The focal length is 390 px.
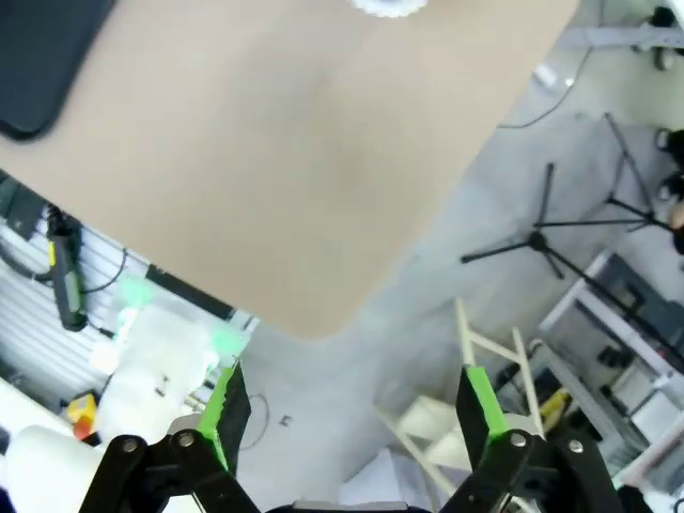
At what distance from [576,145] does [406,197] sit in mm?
1283

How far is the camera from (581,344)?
1.75 m

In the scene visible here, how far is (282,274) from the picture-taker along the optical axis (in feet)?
1.45

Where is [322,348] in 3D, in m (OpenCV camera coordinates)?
(-0.089, 0.311, 1.532)

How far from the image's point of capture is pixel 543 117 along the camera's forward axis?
48.41 inches

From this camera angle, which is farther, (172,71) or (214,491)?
(172,71)

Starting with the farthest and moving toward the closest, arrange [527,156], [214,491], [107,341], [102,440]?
[527,156] → [107,341] → [102,440] → [214,491]

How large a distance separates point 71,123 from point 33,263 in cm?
35.9

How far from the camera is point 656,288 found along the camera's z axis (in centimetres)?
165.2

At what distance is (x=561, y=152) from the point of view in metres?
1.29

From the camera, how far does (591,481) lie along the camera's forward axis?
7.2 centimetres

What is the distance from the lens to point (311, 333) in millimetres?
483

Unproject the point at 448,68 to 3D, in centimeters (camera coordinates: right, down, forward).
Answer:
(11.0, -21.4, 36.1)

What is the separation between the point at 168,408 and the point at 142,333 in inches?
5.60

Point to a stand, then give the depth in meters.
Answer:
(538, 241), 1.372 meters

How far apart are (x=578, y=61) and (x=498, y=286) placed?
0.98m

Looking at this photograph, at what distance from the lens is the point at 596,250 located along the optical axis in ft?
4.90

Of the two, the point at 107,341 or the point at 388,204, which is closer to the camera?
the point at 388,204
